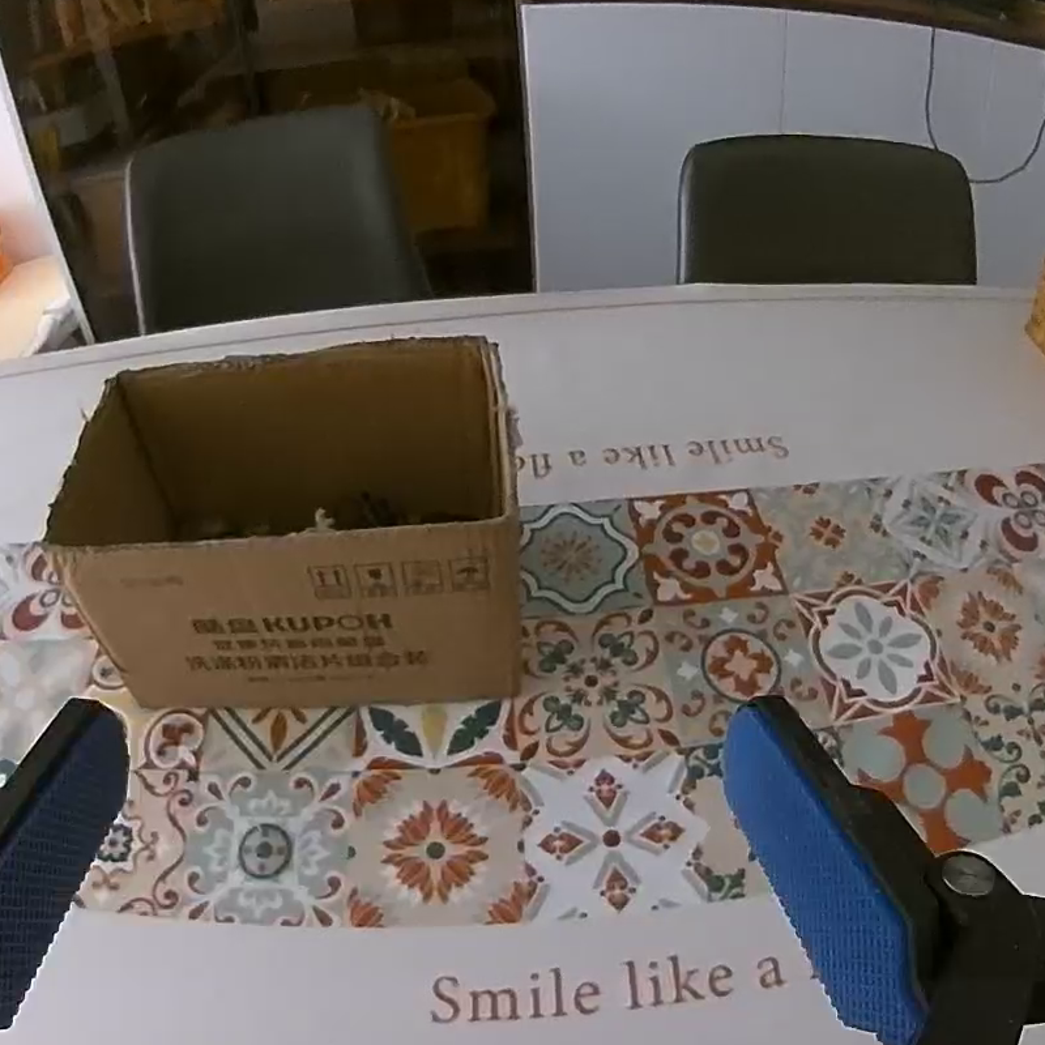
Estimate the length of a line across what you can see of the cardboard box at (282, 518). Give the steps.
True size: about 20.3 cm
Edges: (277, 357), (289, 703)
Size in pixels = sqrt((289 - 277)^2 + (703 - 357)^2) = 346 px
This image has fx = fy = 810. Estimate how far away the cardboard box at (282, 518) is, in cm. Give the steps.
Depth = focal length * true size / size in pixels = 810 * 20.3 / 346 = 47.5 cm
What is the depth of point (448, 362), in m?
0.465
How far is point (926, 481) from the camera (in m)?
0.540
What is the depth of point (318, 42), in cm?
118.6
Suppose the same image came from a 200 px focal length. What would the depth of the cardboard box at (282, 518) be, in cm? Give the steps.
Depth = focal length * true size / size in pixels = 200 * 20.3 / 346 = 11.7 cm
